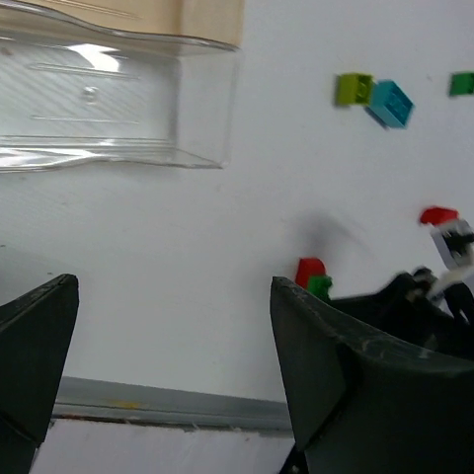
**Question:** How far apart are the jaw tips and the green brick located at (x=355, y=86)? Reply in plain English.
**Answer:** Distance from the fingertips to the green brick located at (x=355, y=86): 14.2 inches.

